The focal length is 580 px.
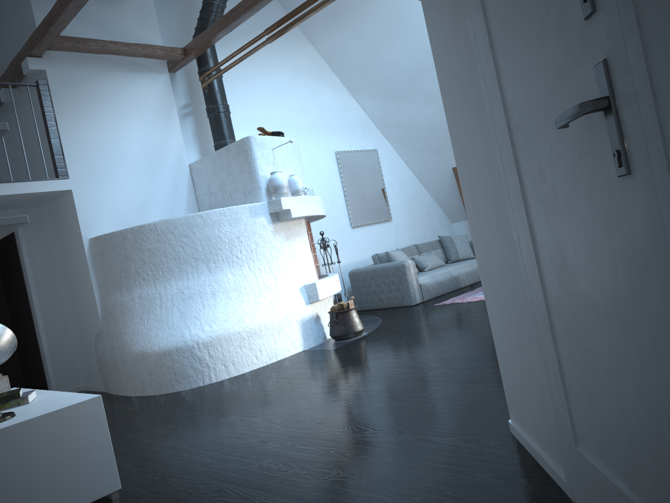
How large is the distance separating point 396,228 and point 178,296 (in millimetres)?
4878

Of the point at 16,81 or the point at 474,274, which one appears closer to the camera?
the point at 16,81

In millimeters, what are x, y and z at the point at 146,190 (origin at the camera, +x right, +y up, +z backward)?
(-2100, 683, -6478)

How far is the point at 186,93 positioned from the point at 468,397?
217 inches

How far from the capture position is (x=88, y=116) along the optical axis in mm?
6137

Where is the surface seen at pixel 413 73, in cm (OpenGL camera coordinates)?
(115, 262, -856)

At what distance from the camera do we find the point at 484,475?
7.25 ft

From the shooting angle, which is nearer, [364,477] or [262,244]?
[364,477]

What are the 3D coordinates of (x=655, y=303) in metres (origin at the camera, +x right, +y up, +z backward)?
(0.59, -0.10, -1.07)

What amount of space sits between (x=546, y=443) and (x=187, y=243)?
4.28 meters

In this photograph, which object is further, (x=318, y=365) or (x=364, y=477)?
(x=318, y=365)

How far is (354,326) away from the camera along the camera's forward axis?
610 centimetres

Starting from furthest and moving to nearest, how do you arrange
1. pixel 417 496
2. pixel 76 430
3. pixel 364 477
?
pixel 76 430 > pixel 364 477 > pixel 417 496

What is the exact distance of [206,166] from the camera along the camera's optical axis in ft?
21.8

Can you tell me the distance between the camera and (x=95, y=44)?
6.01 meters

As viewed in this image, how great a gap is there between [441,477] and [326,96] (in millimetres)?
7453

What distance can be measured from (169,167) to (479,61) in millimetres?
5409

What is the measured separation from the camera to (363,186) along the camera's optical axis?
9197 millimetres

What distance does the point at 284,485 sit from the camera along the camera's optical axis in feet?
8.32

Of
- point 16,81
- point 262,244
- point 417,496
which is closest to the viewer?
point 417,496

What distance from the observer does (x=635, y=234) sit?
3.56 ft

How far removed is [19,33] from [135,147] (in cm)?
168

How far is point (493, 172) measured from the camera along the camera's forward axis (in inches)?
79.8
